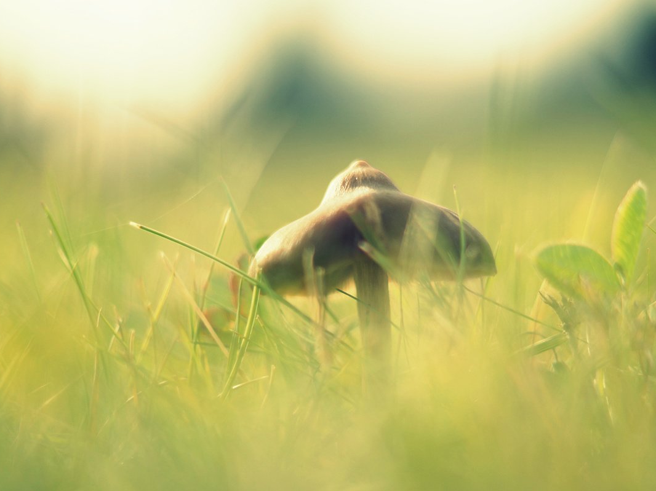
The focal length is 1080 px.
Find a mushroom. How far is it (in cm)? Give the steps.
Location: (371, 250)
Opposite edges: (253, 260), (487, 243)
Size in the image = √((487 − 253)² + (260 − 243)²) = 235 px
True size ≈ 3.5 cm
Distance = focal length × true size / size in the image = 1080 × 3.5 / 235 = 16.1 cm
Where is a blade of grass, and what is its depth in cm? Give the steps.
Location: (227, 266)
Opposite edges: (131, 222), (312, 319)
Size in the image = √((312 − 131)² + (319 − 222)²) = 205 px
True size ≈ 2.9 cm
Distance = focal length × true size / size in the image = 1080 × 2.9 / 205 = 15.3 cm
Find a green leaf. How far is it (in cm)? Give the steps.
Location: (629, 230)
Opposite edges: (623, 281), (637, 181)
Size in the image = √((637 − 623)² + (281 − 181)²) = 101 px
True size ≈ 1.4 cm
Distance = focal length × true size / size in the image = 1080 × 1.4 / 101 = 15.0 cm
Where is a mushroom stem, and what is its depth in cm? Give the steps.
Location: (373, 322)
Opposite edges: (370, 258), (378, 392)
Size in the image = √((378 − 370)² + (392 − 258)²) = 134 px
True size ≈ 2.0 cm
Distance = focal length × true size / size in the image = 1080 × 2.0 / 134 = 16.1 cm
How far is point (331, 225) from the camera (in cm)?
16.0
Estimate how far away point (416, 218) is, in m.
0.157
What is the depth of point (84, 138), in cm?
20.1
